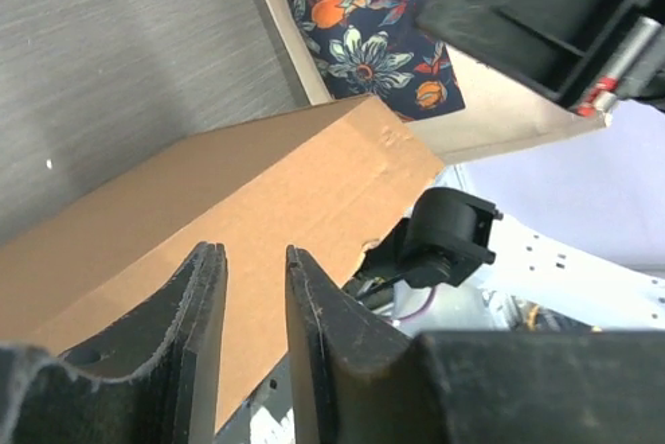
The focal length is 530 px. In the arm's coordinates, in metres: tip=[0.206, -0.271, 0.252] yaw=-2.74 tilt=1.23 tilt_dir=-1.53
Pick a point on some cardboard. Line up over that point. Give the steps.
Cardboard: pixel (321, 179)
Going straight down, the gripper lands at: (88, 266)
Offset right in the picture ~ 0.096 m
Offset up in the picture ~ 0.044 m
Picture right, in the arm's axes = (cos(yaw), sin(yaw)) = (cos(-2.74), sin(-2.74)) = (-0.920, -0.391)
Picture up, in the arm's axes = (-sin(yaw), cos(yaw)) = (0.391, -0.920)
Move = offset right * picture right + offset up * picture up = 0.096 * (-0.920, -0.391) + 0.044 * (0.391, -0.920) = (-0.071, -0.078) m
Goal = tip + move = (0.206, -0.271) + (-0.071, -0.078) = (0.135, -0.349) m
Length of the move = sqrt((-0.071)**2 + (-0.078)**2) = 0.105 m
Lined up to begin with (within 0.02 m)? 0.105 >= 0.02, so no
